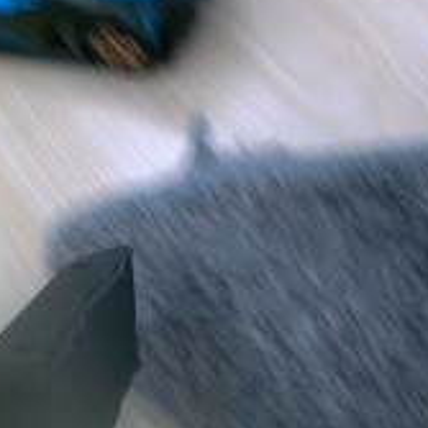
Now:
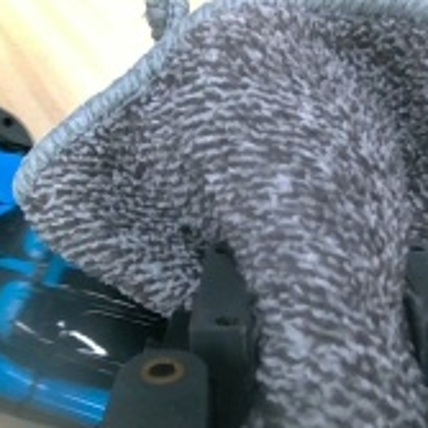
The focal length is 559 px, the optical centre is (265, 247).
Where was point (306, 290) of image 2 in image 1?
out of view
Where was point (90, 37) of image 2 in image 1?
out of view
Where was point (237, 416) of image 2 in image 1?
out of view
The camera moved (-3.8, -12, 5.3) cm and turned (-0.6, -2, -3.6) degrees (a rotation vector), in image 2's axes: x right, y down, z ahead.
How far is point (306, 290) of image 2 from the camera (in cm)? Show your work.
In image 1: out of view, so can't triangulate
Depth ≈ 7.5 cm
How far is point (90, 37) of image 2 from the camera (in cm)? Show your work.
In image 1: out of view, so can't triangulate
Depth ≈ 19.7 cm
